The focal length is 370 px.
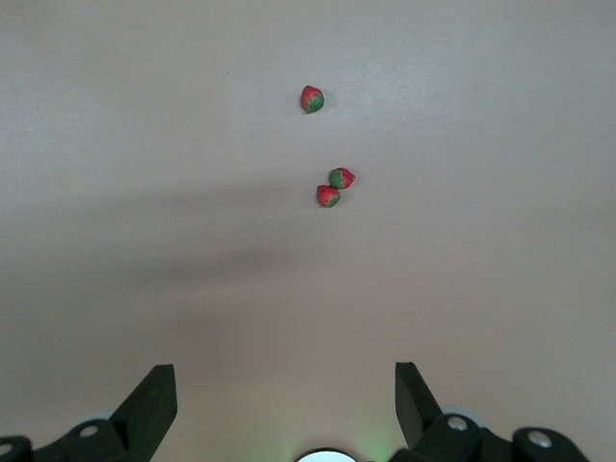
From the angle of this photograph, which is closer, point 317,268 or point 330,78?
point 330,78

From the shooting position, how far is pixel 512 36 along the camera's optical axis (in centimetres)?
52.2

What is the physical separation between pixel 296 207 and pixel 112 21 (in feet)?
1.20

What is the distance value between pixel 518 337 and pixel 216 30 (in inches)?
27.38

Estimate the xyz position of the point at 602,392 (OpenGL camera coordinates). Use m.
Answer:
(0.538, -0.295, -0.682)

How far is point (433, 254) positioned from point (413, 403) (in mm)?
518

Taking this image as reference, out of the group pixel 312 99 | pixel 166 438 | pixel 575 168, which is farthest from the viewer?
pixel 166 438

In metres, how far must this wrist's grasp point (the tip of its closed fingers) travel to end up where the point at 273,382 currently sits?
0.55

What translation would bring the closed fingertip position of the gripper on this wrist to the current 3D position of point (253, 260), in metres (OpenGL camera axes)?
(-0.082, 0.014, -0.445)

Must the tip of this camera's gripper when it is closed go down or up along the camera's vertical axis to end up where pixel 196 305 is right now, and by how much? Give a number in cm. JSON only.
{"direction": "down", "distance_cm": 6.3}

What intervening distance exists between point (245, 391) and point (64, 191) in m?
0.45

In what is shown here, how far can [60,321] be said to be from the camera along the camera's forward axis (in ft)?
2.06

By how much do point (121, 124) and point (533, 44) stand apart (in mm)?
608

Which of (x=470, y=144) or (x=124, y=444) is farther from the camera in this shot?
(x=470, y=144)

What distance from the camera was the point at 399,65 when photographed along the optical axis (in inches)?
20.96

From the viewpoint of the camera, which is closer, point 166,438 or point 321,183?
point 321,183

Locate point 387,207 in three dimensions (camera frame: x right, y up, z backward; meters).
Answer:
(0.121, 0.040, -0.589)

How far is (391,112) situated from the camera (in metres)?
0.55

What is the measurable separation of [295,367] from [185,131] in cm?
43.5

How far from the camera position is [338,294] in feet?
2.06

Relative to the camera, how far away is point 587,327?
0.65m

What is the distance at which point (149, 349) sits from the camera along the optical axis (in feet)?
2.11

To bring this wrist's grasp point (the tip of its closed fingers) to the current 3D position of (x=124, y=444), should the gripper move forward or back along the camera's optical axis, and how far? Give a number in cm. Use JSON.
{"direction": "back", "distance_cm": 5.2}

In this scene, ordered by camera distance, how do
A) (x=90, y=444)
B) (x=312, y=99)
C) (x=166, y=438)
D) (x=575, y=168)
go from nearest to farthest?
(x=90, y=444) < (x=312, y=99) < (x=575, y=168) < (x=166, y=438)

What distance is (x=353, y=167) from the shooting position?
572 mm

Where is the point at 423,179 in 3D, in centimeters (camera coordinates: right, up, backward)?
(17.4, 8.2, -57.7)

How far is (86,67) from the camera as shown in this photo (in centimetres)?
52.7
